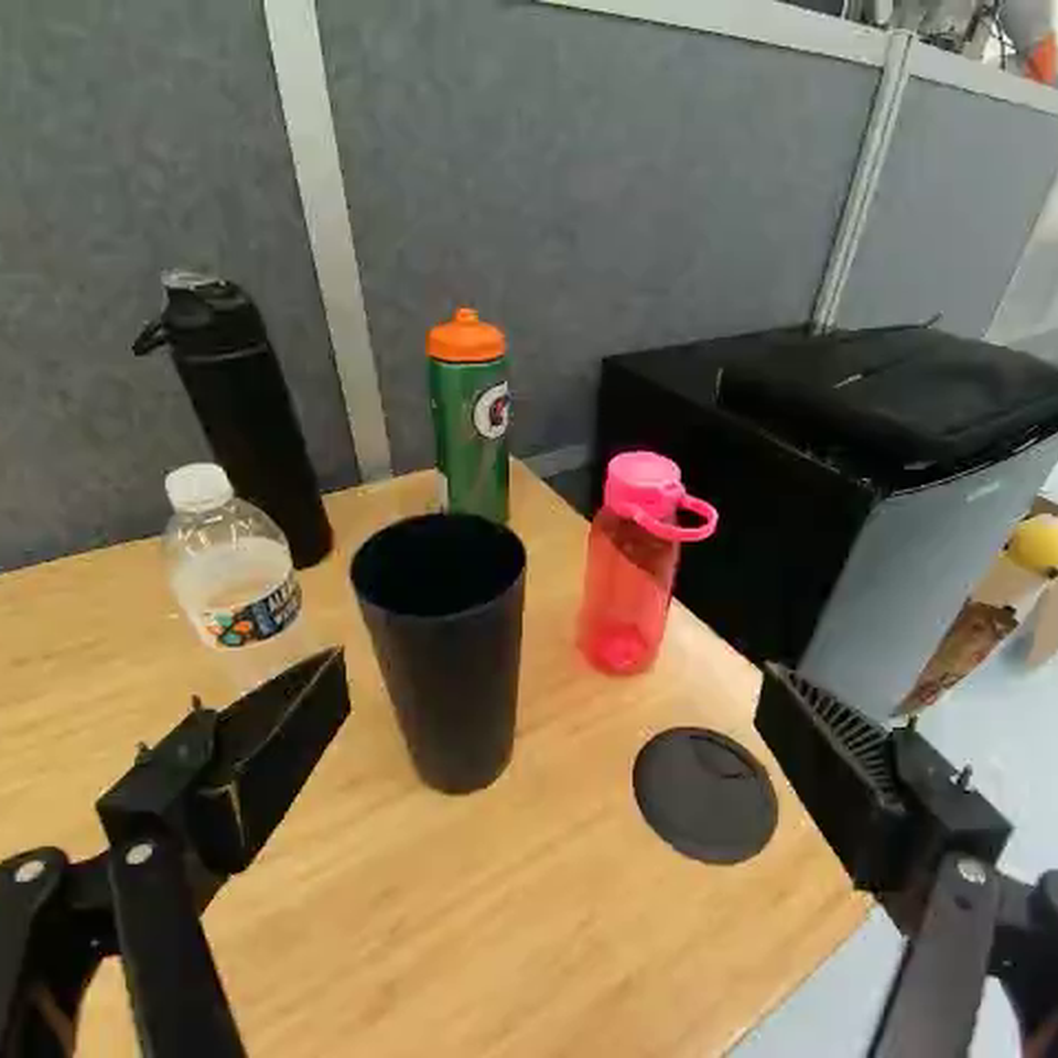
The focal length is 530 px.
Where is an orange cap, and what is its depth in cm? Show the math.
Location: (468, 340)
Edge pixels: (426, 335), (503, 335)
Apparent span = 503 - 426 = 77 px
True span ≈ 6.6 cm
Distance from the camera = focal length × true span / apparent span = 530 × 6.6 / 77 = 45.4 cm
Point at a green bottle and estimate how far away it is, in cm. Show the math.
Location: (459, 470)
Edge pixels: (434, 418), (511, 413)
Apparent span = √((511 - 434)² + (418 - 413)²) = 77 px
True span ≈ 7.1 cm
Distance from the camera = focal length × true span / apparent span = 530 × 7.1 / 77 = 48.9 cm
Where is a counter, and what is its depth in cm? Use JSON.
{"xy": [486, 946], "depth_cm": 27.8}
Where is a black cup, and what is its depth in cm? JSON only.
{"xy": [450, 695], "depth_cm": 27.2}
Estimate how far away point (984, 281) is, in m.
1.21
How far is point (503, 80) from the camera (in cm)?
51.9
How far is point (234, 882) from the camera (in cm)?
30.0
